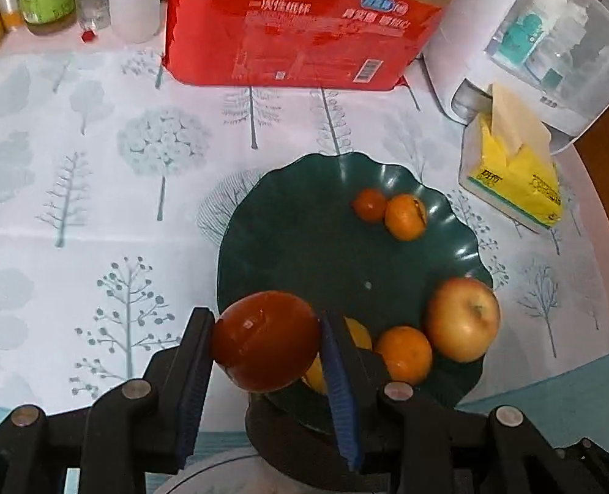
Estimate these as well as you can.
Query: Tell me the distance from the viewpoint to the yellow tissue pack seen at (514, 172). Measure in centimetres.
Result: 36.4 cm.
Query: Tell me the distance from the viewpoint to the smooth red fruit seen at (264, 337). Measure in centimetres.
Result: 10.9 cm.
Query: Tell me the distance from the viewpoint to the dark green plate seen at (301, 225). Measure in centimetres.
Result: 31.2 cm.
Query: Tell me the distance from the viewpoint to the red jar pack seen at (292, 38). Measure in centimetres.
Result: 31.6 cm.
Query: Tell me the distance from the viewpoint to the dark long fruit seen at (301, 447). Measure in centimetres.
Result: 22.0 cm.
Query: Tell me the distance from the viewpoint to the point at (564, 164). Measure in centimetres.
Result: 51.5 cm.
